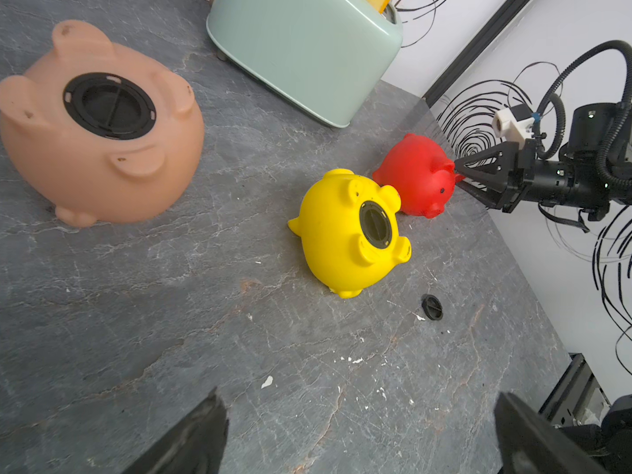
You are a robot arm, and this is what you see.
### how far the red piggy bank located at (416, 170) from gripper fingers
I need it in centimetres.
36.1 centimetres.

### Give me the in-plane correction for aiming the gripper at the mint-green toaster located at (292, 24). I need it in centimetres.
8.0 centimetres left, 14.0 centimetres up.

### Distance from the jaw tips to the mint-green toaster located at (292, 24) along the approach axis (centimetres)?
36.7 centimetres.

